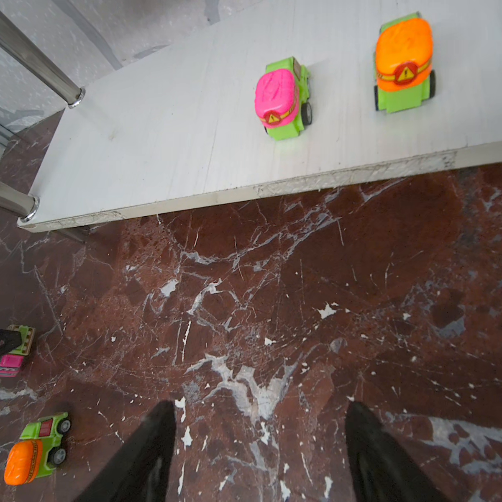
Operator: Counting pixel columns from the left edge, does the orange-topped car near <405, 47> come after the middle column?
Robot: yes
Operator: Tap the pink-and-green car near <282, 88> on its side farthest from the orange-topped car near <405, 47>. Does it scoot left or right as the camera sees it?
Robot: right
